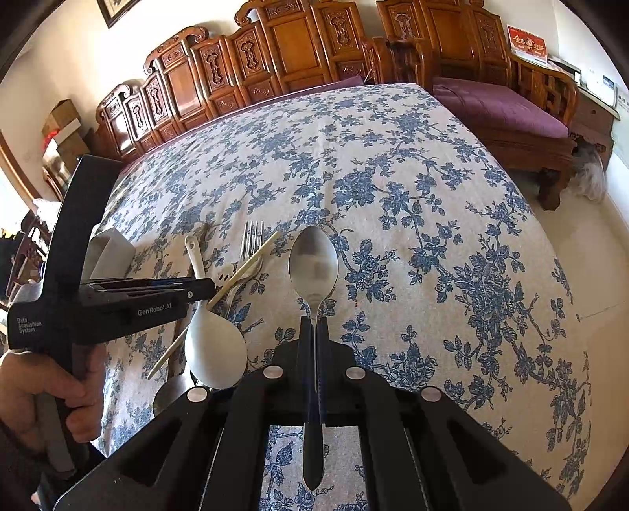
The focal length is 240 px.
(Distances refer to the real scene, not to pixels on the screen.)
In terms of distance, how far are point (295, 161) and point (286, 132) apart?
127 millimetres

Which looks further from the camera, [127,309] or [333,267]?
[333,267]

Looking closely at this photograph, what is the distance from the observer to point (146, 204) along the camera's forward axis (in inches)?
16.16

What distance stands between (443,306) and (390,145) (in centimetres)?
23.7

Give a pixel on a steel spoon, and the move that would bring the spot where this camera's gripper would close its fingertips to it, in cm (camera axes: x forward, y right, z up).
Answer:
(313, 265), offset (1.3, -0.1, 3.6)

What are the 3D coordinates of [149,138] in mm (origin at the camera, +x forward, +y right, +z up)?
(1252, -1161, 900)

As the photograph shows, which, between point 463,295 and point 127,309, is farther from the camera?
point 463,295

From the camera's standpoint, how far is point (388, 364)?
0.146 metres

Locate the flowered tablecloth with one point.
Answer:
(393, 177)

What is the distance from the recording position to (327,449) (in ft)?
0.398

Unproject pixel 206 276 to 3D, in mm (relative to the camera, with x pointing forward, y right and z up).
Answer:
(236, -112, -12)

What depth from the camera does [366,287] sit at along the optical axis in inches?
7.23

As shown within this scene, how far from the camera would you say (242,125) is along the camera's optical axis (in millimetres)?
508

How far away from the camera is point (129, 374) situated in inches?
7.38

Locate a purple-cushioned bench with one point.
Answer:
(499,105)

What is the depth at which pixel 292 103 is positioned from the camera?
0.514 m

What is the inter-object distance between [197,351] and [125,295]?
2.62 inches

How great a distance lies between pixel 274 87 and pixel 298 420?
1381 millimetres

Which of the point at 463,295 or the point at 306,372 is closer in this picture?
the point at 306,372

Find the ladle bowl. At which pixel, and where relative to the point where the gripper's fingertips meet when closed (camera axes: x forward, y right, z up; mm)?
[214,349], offset (21, -69, -22)

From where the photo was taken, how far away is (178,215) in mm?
328
